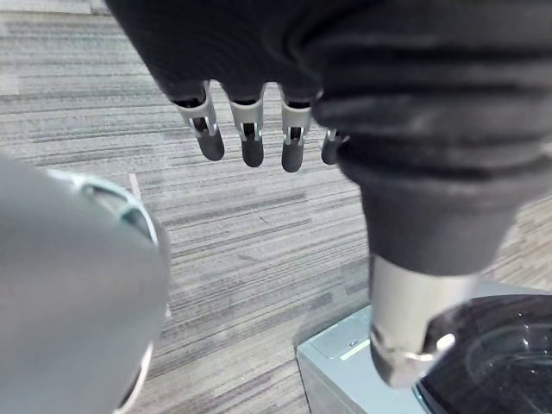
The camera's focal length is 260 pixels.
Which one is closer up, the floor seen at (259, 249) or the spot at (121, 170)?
Out of the floor seen at (259, 249) and the spot at (121, 170), closest to the camera is the spot at (121, 170).

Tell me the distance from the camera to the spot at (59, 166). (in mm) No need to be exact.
The distance from the camera to the spot at (59, 166) is 496mm.

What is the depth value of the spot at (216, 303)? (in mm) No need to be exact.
From where the picture was taken, the spot at (216, 303) is about 601mm away.

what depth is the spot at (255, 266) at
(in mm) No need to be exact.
The image puts the spot at (255, 266) at a depth of 643mm.

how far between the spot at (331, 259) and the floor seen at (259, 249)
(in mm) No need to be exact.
The actual distance between the spot at (331, 259) and the floor seen at (259, 249) is close to 218mm.

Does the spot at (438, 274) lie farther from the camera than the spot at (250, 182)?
nope

